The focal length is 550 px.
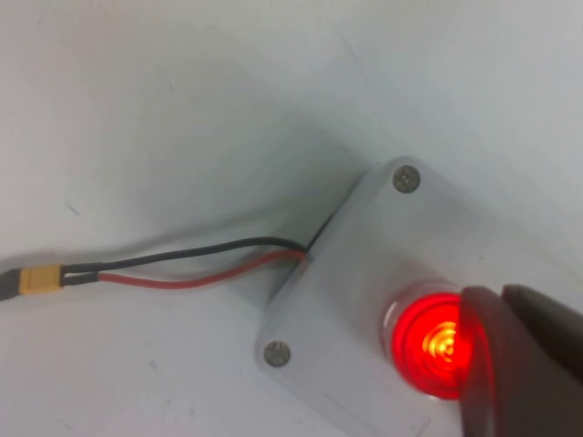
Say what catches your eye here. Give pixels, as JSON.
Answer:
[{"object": "box lid", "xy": [337, 274]}, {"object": "lit button", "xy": [433, 344]}]

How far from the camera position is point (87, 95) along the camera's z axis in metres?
0.221

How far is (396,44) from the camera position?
0.714 feet

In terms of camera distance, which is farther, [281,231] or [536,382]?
[281,231]

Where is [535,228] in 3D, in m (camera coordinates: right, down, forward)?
(0.098, 0.001, 0.216)

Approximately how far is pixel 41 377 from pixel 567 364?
7.92 inches

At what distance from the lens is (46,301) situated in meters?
0.222

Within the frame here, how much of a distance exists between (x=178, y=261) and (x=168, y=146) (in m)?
0.047

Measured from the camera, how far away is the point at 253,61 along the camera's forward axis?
22.0cm

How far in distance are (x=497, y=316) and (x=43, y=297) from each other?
7.26 inches

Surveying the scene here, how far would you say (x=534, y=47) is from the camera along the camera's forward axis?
0.215 metres

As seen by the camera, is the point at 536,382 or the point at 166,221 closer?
the point at 536,382

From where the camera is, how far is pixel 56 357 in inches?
8.76

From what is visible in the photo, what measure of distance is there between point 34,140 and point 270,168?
0.095 meters

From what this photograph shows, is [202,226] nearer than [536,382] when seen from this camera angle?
No

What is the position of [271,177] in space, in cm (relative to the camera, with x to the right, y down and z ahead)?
(-0.5, -1.9, 21.9)

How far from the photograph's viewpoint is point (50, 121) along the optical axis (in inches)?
8.71

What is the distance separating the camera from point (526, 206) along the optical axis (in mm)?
217
